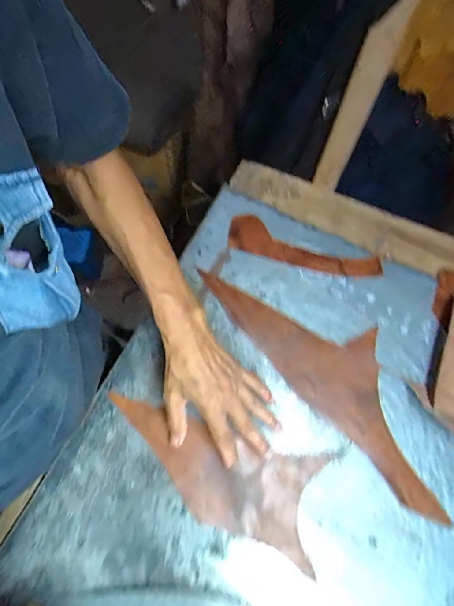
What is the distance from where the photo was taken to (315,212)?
0.543 meters

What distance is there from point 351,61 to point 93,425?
0.505 m

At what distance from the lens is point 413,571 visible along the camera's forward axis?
35.9 centimetres

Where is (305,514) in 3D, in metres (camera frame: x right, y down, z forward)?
(0.088, 0.239, 0.388)

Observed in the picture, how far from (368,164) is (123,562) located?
602mm

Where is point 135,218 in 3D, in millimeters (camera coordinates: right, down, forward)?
(-97, -90, 364)

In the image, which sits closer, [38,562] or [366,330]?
[38,562]

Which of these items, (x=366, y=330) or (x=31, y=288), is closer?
(x=31, y=288)

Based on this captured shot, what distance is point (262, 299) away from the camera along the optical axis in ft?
1.588

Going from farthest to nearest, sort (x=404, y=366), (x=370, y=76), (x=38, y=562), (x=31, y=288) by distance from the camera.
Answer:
(x=404, y=366)
(x=370, y=76)
(x=38, y=562)
(x=31, y=288)

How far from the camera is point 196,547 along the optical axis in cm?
36.3

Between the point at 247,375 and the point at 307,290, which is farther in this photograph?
the point at 307,290

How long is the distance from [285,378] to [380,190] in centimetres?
33.4

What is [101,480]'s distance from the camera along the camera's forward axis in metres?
0.380

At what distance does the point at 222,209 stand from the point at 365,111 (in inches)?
8.95

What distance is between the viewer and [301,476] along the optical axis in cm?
39.3

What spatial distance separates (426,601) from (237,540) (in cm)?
19.9

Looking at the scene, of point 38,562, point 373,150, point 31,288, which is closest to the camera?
point 31,288

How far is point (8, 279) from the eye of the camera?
0.223m

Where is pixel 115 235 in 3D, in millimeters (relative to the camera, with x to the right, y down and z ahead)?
(-119, -72, 368)

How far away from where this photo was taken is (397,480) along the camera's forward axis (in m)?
0.399

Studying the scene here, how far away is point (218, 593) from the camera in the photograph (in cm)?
35.0

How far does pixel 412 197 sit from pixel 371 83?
0.159m
